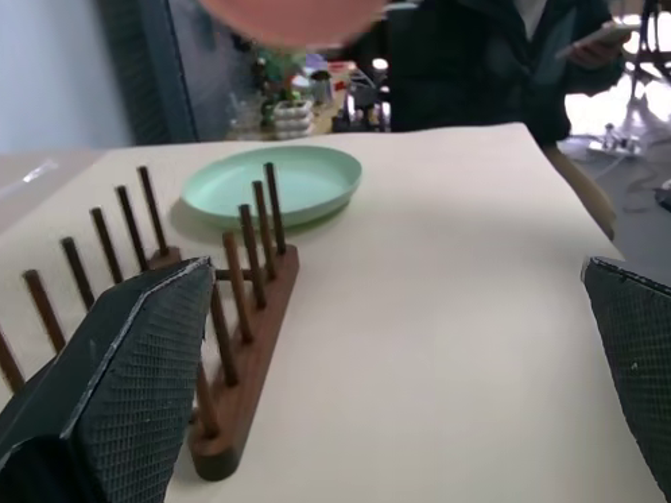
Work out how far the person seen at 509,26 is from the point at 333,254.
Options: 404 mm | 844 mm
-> 844 mm
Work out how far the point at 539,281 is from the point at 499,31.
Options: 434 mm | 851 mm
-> 851 mm
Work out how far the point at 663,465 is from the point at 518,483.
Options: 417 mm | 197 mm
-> 197 mm
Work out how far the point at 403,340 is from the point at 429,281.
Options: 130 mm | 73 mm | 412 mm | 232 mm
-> 73 mm
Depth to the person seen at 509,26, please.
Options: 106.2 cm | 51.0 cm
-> 106.2 cm
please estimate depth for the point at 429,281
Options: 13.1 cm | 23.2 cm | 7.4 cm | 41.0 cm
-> 41.0 cm
